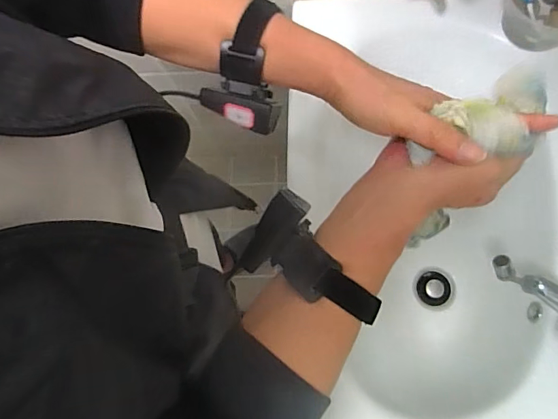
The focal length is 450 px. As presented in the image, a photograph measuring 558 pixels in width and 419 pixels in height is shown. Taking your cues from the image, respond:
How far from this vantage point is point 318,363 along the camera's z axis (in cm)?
32.4

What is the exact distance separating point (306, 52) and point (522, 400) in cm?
52.5

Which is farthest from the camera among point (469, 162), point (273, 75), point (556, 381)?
point (556, 381)

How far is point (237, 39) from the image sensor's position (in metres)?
0.345

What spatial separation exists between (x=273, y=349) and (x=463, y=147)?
0.199m

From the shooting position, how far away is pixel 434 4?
71.1 centimetres

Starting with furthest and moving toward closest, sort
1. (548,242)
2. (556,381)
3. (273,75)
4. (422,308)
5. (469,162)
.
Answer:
(422,308), (548,242), (556,381), (273,75), (469,162)

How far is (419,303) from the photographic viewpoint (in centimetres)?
78.4

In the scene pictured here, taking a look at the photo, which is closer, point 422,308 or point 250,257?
point 250,257

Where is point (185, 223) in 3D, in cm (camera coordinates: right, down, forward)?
(-8.8, 1.2, 43.3)

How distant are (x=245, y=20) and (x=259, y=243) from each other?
0.179 m

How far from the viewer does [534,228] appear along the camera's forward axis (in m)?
0.703

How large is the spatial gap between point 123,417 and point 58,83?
0.562 feet

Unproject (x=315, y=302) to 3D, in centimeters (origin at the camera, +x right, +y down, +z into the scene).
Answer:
(2.7, 6.6, 32.9)

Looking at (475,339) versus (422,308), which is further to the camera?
(422,308)

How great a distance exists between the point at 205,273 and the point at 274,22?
0.236 metres

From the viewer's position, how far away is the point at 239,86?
0.384 m

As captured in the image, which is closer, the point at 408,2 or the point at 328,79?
the point at 328,79

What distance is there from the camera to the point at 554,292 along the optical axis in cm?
54.1

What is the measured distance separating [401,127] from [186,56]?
0.616 feet

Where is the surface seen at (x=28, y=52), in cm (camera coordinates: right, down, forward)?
(-12.5, -8.0, 22.6)

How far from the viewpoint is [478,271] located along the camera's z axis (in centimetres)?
75.6

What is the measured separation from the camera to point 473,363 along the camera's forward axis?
2.230ft
